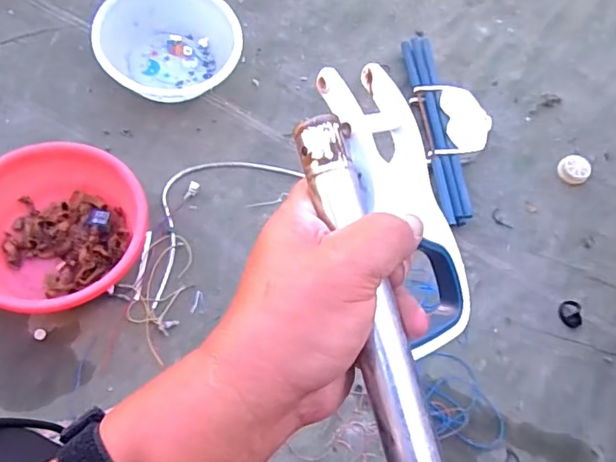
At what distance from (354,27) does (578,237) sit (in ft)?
1.800

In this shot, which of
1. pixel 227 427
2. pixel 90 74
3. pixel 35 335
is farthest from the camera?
pixel 90 74

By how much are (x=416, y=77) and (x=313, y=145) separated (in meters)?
0.774

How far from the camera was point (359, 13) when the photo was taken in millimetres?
1065

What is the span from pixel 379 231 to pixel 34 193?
70.8cm

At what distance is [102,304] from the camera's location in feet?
2.495

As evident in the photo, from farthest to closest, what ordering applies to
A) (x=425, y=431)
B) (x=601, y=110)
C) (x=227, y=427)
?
(x=601, y=110) > (x=425, y=431) > (x=227, y=427)

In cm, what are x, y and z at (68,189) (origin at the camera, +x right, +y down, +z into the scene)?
(-37.8, -6.5, 81.6)

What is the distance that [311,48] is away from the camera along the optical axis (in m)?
1.050

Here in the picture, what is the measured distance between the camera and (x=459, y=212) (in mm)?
874

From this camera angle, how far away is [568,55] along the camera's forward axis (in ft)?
3.637

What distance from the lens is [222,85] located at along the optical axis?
941 mm

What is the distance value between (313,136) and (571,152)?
0.875 meters

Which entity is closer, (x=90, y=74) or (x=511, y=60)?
(x=90, y=74)

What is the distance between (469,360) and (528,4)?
30.02 inches

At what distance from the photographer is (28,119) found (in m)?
0.859

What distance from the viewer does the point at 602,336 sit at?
88.8cm

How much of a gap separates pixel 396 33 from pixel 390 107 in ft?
2.688

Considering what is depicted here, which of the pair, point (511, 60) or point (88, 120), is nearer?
point (88, 120)

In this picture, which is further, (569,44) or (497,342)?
(569,44)

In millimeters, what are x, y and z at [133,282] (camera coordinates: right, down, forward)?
(-264, 78, 786)

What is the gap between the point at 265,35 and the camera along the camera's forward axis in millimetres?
1019

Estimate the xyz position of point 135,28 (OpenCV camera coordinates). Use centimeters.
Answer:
(-30.3, -35.3, 91.9)
